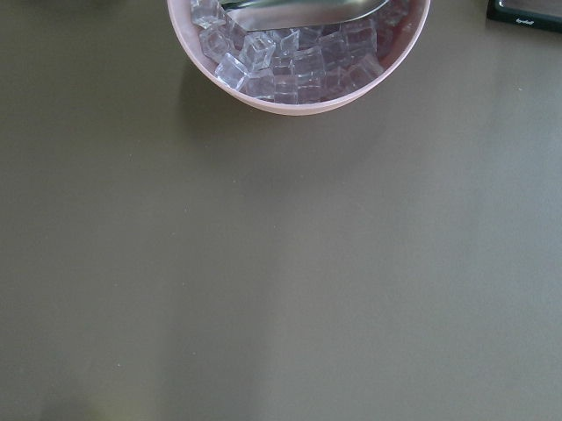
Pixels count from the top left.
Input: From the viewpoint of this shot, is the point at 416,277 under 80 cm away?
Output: Yes.
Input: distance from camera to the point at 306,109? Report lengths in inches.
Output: About 11.8 in.
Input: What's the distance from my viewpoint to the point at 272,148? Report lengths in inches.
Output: About 15.3 in.
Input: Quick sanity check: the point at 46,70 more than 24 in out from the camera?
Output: No.
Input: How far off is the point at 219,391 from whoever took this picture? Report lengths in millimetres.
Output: About 369 mm.
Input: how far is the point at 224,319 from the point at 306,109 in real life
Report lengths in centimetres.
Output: About 20.4 cm.
